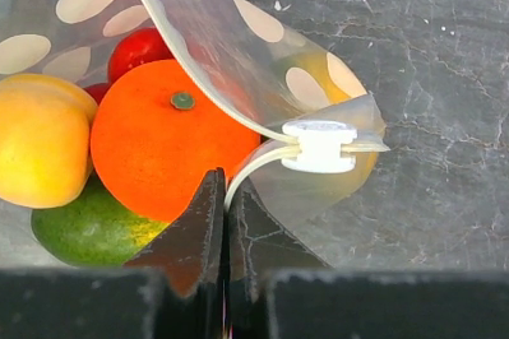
1. With the camera turning rightward, would whatever is at the centre of the current view leave the shot earlier or later than the orange fruit at [161, 134]?
later
2. If this photo were rotated 90 degrees counterclockwise, would the orange fruit at [161, 134] end up nearer the top or bottom?
bottom
